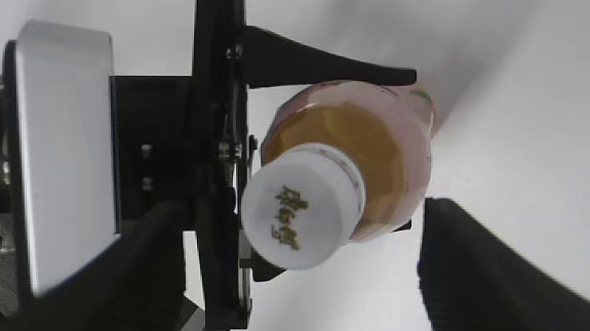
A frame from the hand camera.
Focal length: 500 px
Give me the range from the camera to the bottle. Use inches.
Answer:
5 inches
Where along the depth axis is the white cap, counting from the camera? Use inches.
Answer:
5 inches
